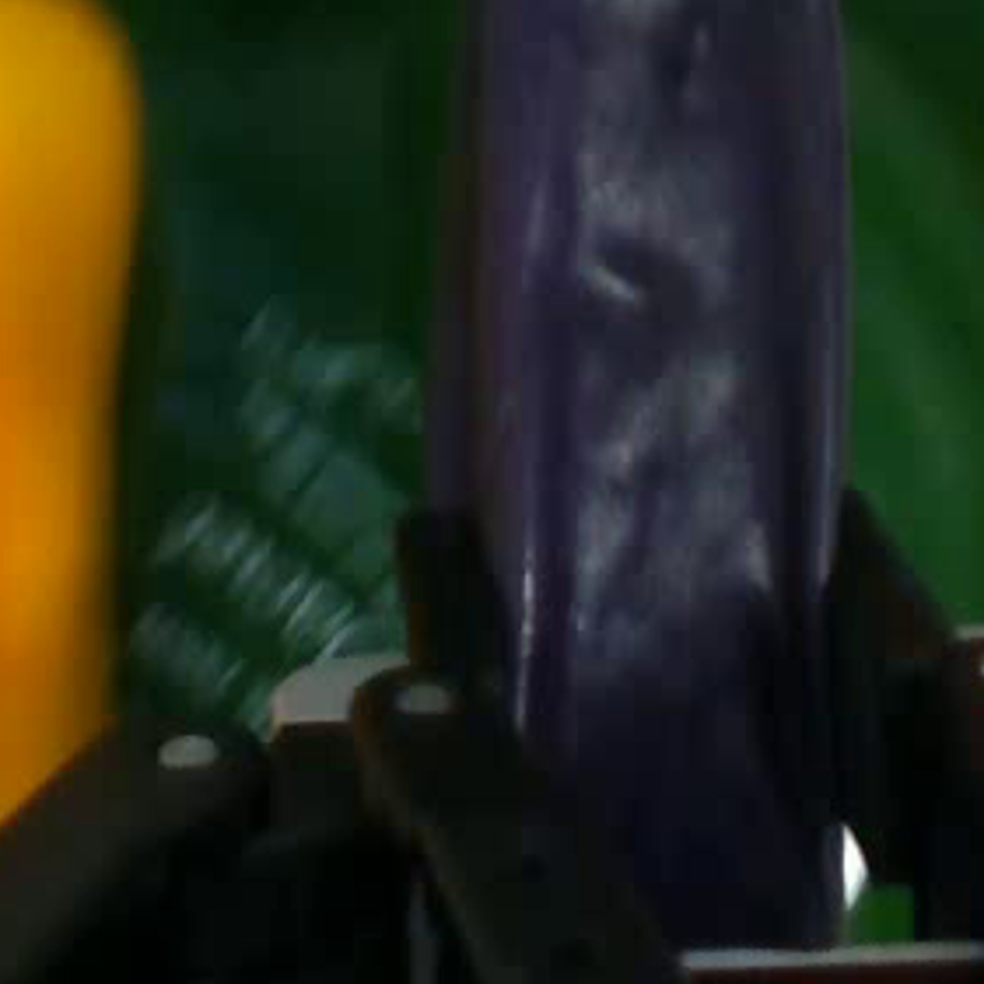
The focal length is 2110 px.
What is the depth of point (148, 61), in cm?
26.7
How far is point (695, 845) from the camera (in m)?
0.178
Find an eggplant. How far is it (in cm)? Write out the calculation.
Pixel: (635, 362)
Edges: (448, 239), (844, 244)
Span in pixels = √((844 - 448)² + (244 - 239)²) = 396 px
Real span ≈ 3.5 cm
Distance from the camera = focal length · real span / span in pixels = 2110 · 3.5 / 396 = 18.6 cm
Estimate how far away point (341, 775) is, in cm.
14.9
